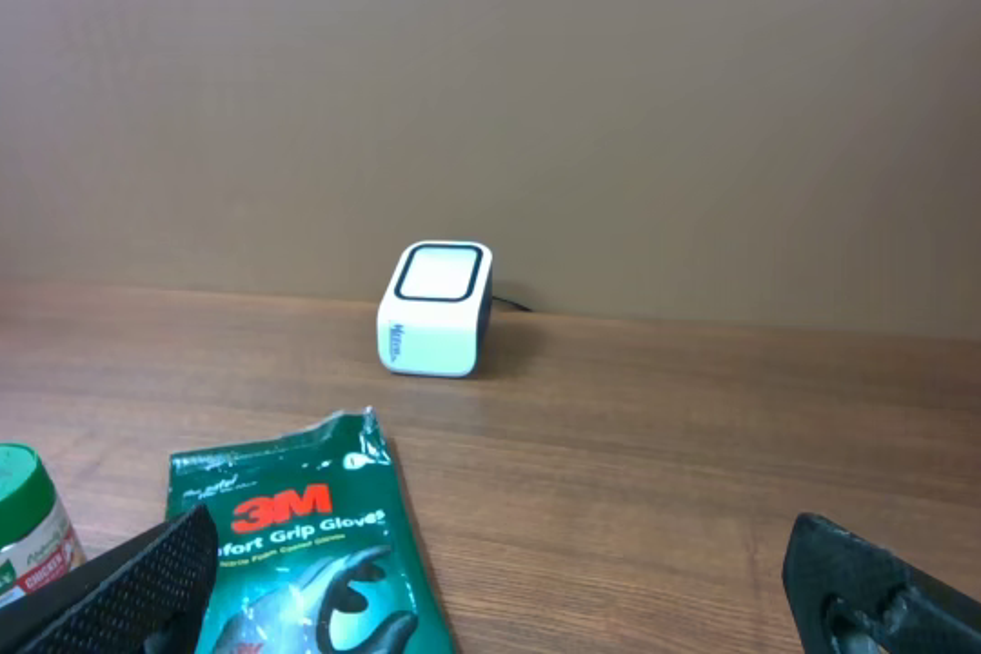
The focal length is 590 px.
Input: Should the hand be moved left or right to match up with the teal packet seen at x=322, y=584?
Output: Left
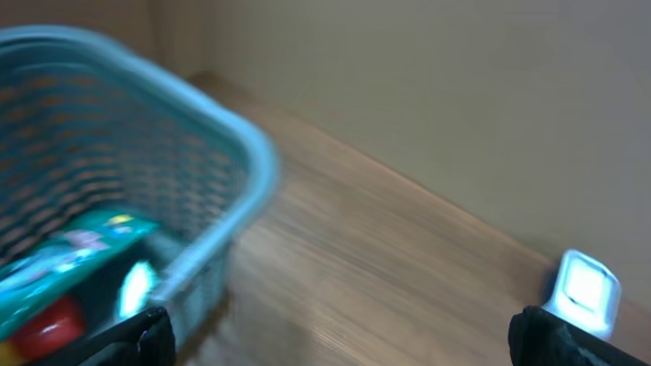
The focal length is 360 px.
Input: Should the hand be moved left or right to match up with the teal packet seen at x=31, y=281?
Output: Left
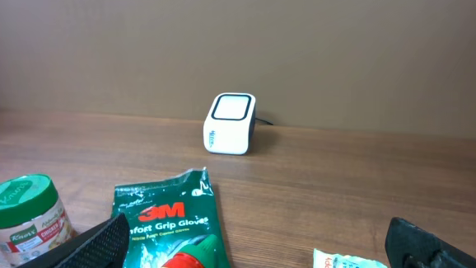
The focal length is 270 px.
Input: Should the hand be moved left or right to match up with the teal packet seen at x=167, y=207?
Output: Left
